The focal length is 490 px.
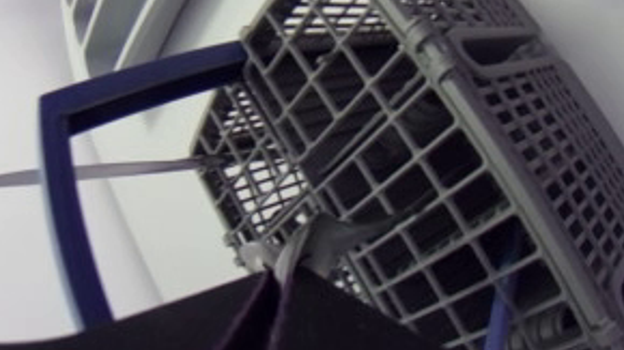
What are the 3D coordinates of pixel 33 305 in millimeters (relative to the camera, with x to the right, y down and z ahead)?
(-398, 194, 603)

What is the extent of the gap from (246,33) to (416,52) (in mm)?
78

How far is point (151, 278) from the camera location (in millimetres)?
709

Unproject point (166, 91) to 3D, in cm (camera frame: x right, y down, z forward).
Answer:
(-5.4, -3.1, 17.4)

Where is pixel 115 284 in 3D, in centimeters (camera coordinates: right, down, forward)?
(-29.5, 16.8, 68.2)

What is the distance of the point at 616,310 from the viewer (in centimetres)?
12.4

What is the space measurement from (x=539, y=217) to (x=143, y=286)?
0.682 m

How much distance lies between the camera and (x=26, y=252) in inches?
25.06

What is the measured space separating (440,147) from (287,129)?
0.066 meters

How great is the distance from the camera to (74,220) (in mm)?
126

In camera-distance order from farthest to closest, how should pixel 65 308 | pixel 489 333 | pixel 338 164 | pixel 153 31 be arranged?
pixel 65 308 > pixel 153 31 > pixel 338 164 > pixel 489 333

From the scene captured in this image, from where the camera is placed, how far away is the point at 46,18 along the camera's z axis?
85.5 cm

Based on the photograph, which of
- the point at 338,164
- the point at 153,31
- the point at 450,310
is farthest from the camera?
the point at 153,31

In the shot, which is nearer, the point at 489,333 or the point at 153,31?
the point at 489,333

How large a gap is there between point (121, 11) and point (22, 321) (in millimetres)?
449

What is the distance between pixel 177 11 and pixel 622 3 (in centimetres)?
38.3

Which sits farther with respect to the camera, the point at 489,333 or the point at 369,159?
the point at 369,159

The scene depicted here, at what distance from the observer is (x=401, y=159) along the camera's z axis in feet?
0.512

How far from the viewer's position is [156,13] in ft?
1.330

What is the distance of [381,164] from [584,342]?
0.282 ft

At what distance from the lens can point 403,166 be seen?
0.154 m

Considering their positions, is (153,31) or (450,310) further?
(153,31)

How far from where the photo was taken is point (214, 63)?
0.183m
